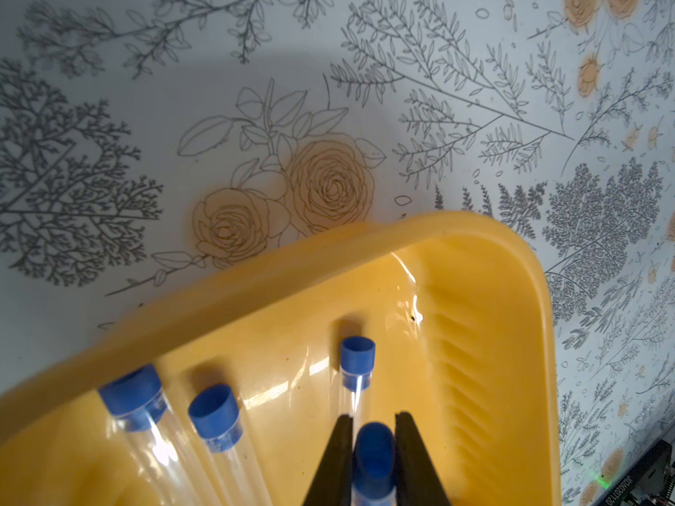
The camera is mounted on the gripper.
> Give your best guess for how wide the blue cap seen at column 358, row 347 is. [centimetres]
Approximately 1.5 cm.
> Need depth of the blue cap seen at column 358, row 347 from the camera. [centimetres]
I'd estimate 13.7 cm.
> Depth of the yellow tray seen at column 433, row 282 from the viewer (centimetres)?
The yellow tray seen at column 433, row 282 sits about 14.7 cm away.
